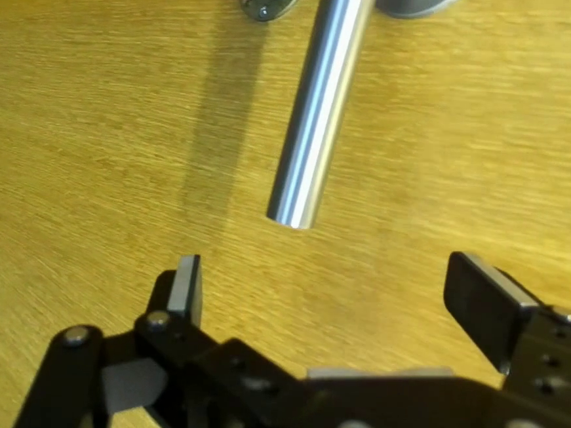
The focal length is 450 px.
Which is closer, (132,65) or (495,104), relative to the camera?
(495,104)

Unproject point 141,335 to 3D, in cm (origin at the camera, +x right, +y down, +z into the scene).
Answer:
(-3.5, 2.9, 10.5)

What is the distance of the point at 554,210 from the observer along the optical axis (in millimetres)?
171

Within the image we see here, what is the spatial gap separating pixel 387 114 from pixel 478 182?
4.8cm

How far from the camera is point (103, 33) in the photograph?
1.094ft

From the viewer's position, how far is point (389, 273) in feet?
0.665

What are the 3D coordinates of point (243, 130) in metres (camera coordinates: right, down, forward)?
(-0.024, -0.047, 0.252)

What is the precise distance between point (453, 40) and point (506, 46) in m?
0.020

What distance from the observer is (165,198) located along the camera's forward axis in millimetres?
287

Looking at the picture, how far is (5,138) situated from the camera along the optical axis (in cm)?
42.6

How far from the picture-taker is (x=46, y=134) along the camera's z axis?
14.97 inches

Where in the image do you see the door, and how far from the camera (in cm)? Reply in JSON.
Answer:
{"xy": [50, 174], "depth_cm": 37.3}

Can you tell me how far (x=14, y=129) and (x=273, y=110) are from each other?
0.314 meters

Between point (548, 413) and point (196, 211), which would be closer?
point (548, 413)

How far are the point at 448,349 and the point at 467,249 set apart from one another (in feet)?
0.134

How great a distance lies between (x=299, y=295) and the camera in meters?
0.228

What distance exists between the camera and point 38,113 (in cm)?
39.0

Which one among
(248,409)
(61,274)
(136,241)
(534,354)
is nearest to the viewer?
(248,409)
